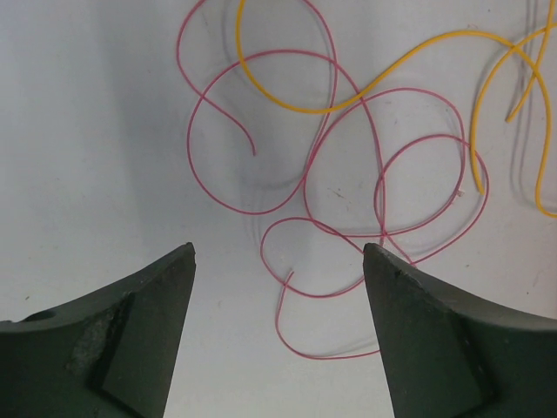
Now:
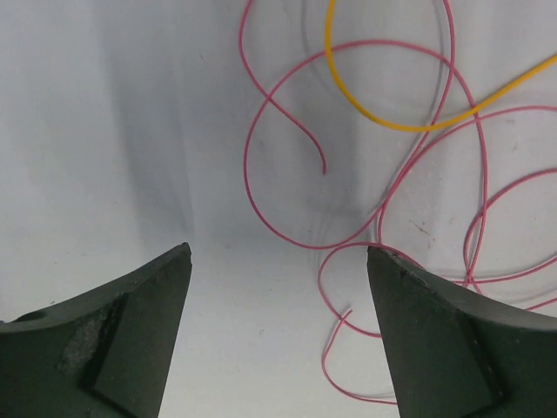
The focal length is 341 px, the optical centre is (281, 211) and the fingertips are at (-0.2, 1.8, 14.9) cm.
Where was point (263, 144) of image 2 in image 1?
[203, 134]
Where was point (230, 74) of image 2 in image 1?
[172, 83]
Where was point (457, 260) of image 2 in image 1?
[372, 218]
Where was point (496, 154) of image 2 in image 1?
[383, 128]
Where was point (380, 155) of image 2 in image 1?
[296, 136]
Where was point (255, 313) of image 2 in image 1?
[212, 285]
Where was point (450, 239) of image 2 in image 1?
[362, 201]
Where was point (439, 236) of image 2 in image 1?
[353, 199]
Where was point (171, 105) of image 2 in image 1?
[125, 109]
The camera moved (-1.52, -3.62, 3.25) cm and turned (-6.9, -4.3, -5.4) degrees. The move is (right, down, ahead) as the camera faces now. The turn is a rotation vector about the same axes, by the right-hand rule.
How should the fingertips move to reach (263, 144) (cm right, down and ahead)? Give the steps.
Match in image 1: (203, 134)
Lens distortion: small
Without the rotation = (203, 134) rotated by (6.9, 4.3, 5.4) degrees = (237, 85)
Shift in y = 85 − 144 = -59 px
Pixels from centre = 85 − 211 = -126 px
Depth = (focal length × move down − pixels from centre × move ahead) / shift = (341 × (-3.62) − (-126) × 3.25) / (-59) = (-1234.42 − (-409.5)) / (-59) = -824.92 / (-59) = 14.0 cm
Right of the camera = (x − centre x) × depth / focal length = (263 − 281) × 14.0 / 341 = -0.7 cm
Down from the camera = (y − centre y) × depth / focal length = (144 − 211) × 14.0 / 341 = -2.8 cm
From the fingertips = (right, down, depth) − fingertips = (-0.7, -2.8, 14.0) − (-0.2, 1.8, 14.9) = (-0.5, -4.6, -0.9) cm
Would closing now pinch that exact spot? no
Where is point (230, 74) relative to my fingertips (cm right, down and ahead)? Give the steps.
Match in image 1: (172, 83)
Lens distortion: small
Without the rotation = (172, 83) rotated by (6.9, 4.3, 5.4) degrees = (209, 28)
Shift in y = 28 − 74 = -46 px
Pixels from centre = 28 − 211 = -183 px
Depth = (focal length × move down − pixels from centre × move ahead) / shift = (341 × (-3.62) − (-183) × 3.25) / (-46) = (-1234.42 − (-594.75)) / (-46) = -639.67 / (-46) = 13.9 cm
Right of the camera = (x − centre x) × depth / focal length = (230 − 281) × 13.9 / 341 = -2.1 cm
Down from the camera = (y − centre y) × depth / focal length = (74 − 211) × 13.9 / 341 = -5.6 cm
From the fingertips = (right, down, depth) − fingertips = (-2.1, -5.6, 13.9) − (-0.2, 1.8, 14.9) = (-1.9, -7.4, -1.0) cm
Would closing now pinch that exact spot? no
